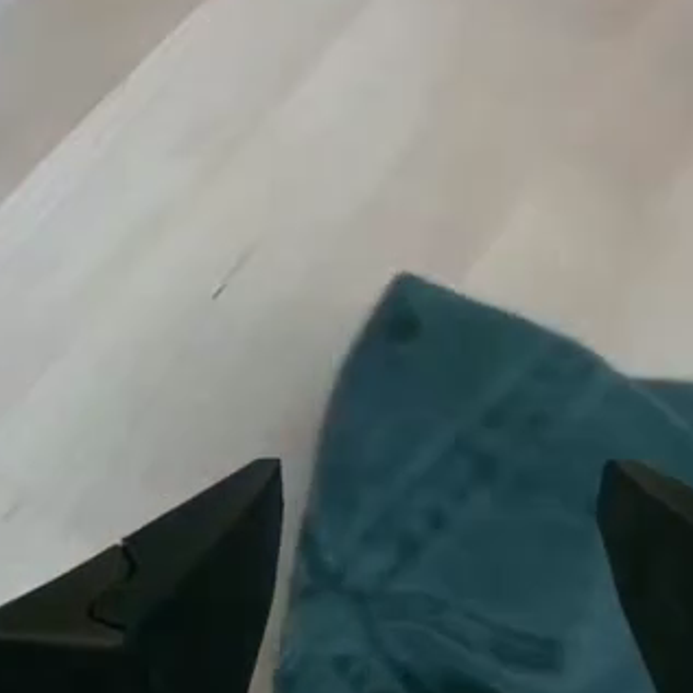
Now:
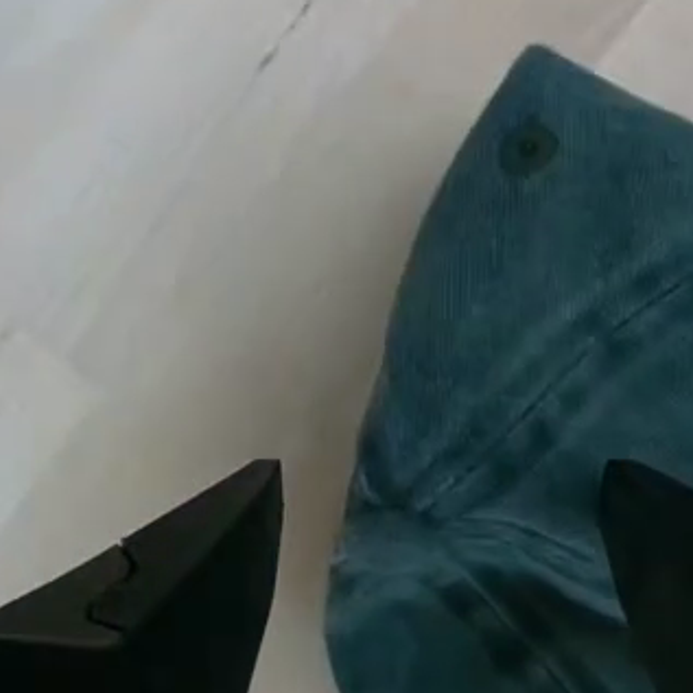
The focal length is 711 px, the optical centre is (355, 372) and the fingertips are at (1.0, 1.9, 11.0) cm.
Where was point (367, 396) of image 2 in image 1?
[303, 507]
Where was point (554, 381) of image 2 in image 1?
[440, 483]
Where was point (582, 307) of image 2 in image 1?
[453, 430]
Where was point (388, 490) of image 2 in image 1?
[324, 573]
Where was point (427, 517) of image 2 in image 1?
[356, 593]
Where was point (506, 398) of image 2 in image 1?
[406, 497]
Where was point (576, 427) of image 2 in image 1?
[462, 517]
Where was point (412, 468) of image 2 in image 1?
[341, 551]
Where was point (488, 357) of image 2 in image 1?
[390, 467]
